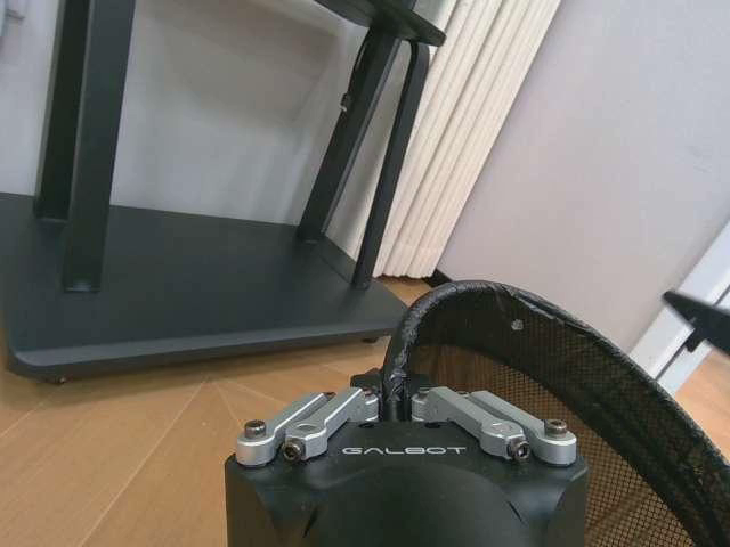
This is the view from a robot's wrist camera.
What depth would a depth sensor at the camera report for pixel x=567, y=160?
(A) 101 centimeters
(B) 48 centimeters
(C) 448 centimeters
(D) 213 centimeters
A
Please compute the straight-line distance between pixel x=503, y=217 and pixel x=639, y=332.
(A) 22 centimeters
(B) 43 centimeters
B
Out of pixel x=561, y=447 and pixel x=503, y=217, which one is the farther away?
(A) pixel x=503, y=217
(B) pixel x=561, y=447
A
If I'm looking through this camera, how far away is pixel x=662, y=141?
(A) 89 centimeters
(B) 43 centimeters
A
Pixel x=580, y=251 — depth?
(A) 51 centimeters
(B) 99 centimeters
B
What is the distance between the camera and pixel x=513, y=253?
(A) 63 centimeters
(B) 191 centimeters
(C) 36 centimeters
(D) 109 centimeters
D
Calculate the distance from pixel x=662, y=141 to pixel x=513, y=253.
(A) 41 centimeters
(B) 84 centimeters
A
